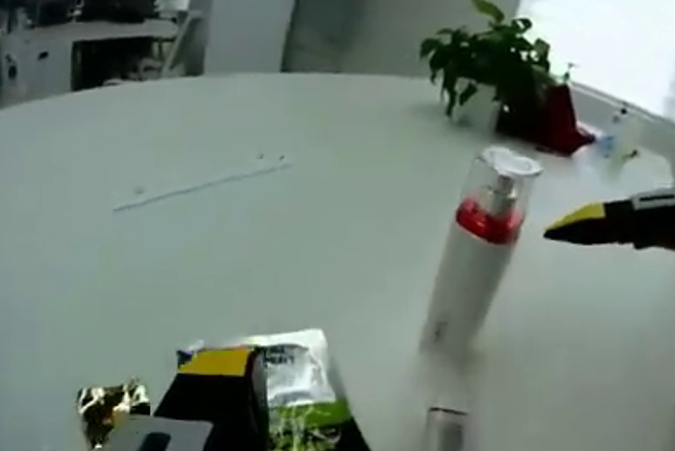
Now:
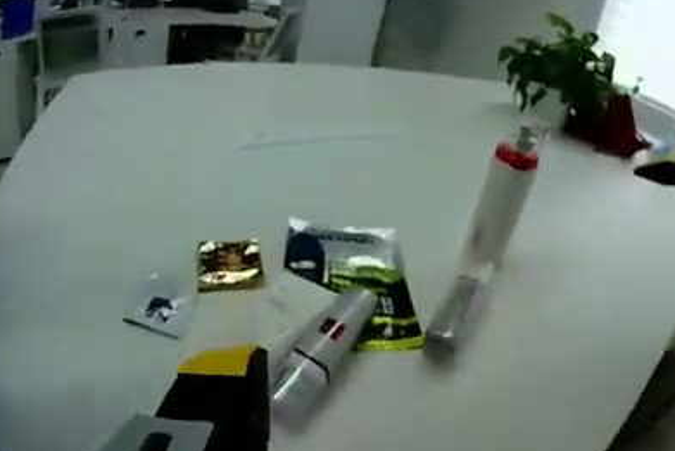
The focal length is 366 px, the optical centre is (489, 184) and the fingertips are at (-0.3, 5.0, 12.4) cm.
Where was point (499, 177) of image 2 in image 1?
[465, 250]
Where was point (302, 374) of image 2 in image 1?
out of view
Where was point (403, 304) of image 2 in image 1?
out of view
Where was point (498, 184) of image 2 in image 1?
[463, 259]
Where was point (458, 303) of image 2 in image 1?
out of view
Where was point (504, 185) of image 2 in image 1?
[473, 262]
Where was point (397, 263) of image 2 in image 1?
[336, 387]
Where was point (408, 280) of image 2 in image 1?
[357, 417]
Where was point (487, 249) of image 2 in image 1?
[454, 346]
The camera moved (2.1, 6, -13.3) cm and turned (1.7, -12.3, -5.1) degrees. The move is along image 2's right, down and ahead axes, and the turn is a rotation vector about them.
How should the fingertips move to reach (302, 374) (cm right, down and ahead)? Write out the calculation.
Match in image 1: out of view, so can't triangulate
Estimated depth ≈ 18.4 cm
Right of the camera ≈ -11.6 cm
Down from the camera ≈ 11.8 cm
From the fingertips = (right, down, depth) - fingertips = (-11.6, 11.8, 18.4) - (-0.3, 5.0, 12.4) = (-11.3, 6.8, 6.0) cm
Between the fingers? no
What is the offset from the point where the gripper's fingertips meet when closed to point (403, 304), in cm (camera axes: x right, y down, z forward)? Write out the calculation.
Match in image 1: out of view, so can't triangulate
Estimated depth ≈ 30.4 cm
Right of the camera ≈ -7.6 cm
Down from the camera ≈ 10.6 cm
From the fingertips = (right, down, depth) - fingertips = (-7.6, 10.6, 30.4) - (-0.3, 5.0, 12.4) = (-7.3, 5.6, 18.0) cm
Between the fingers? no
